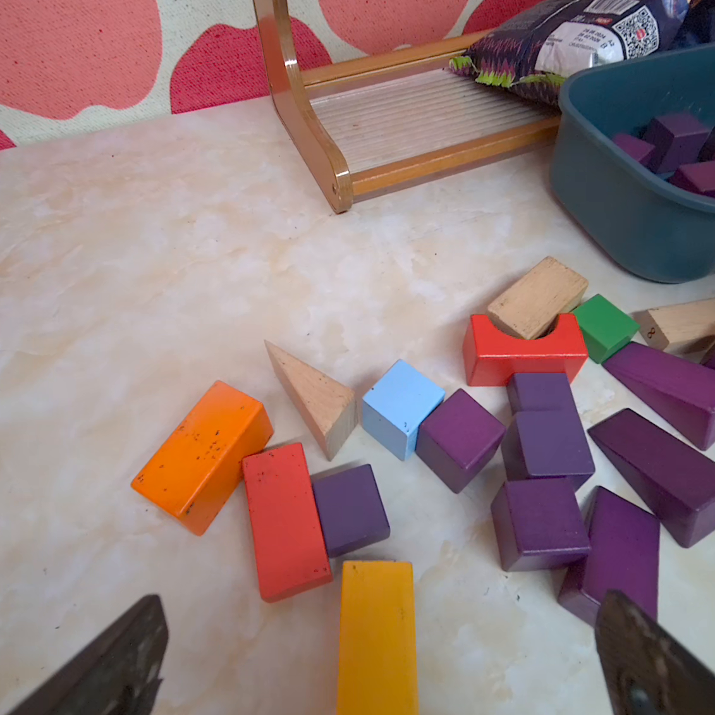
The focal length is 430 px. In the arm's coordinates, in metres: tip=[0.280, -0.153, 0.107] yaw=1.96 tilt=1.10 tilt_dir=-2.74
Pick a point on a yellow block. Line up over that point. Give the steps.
Yellow block: at (377, 678)
Going straight down, the gripper lands at: (378, 646)
Gap right in the image ≈ -0.001 m
Gap up in the image ≈ -0.009 m
Image right, in the arm's axes = (cos(yaw), sin(yaw)) = (cos(1.96), sin(1.96)) = (-0.379, 0.925)
Image up, in the arm's axes = (-sin(yaw), cos(yaw)) = (-0.925, -0.379)
Move = gap right × image right + gap up × image up = -0.001 × (-0.379, 0.925) + (-0.009) × (-0.925, -0.379) = (0.009, 0.002) m
Goal = tip + move = (0.280, -0.153) + (0.009, 0.002) = (0.289, -0.151) m
Distance to move = √(0.009² + 0.002²) = 0.009 m
Lined up before the move (within 0.02 m)? 0.009 < 0.02, so yes
